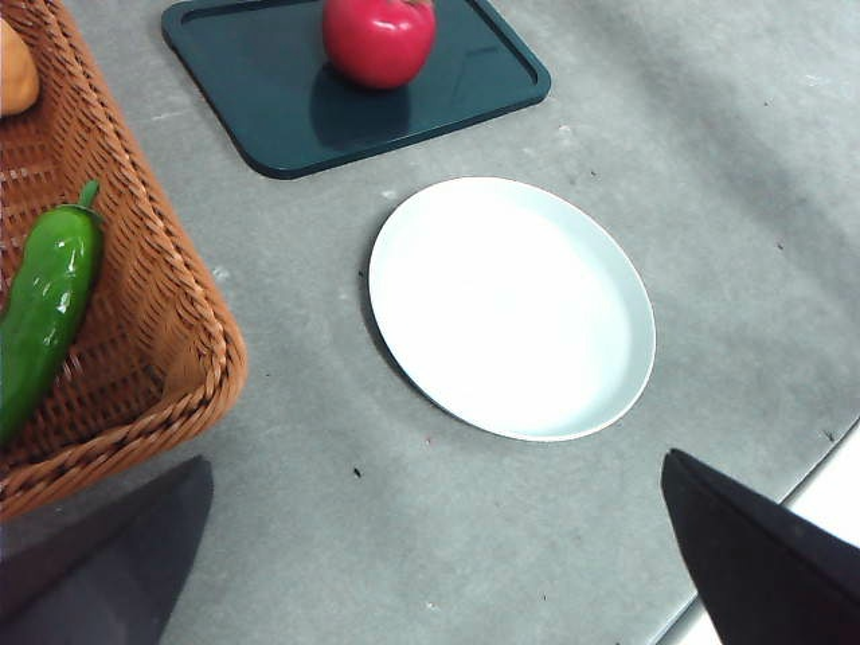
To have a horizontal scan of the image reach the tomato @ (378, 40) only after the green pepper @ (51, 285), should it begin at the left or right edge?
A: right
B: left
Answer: B
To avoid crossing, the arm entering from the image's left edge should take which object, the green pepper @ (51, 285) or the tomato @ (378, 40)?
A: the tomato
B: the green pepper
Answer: B
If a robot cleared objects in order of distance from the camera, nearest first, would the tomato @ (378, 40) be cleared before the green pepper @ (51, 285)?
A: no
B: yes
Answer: A
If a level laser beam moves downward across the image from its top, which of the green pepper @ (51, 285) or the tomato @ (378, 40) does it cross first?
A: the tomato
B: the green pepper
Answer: A
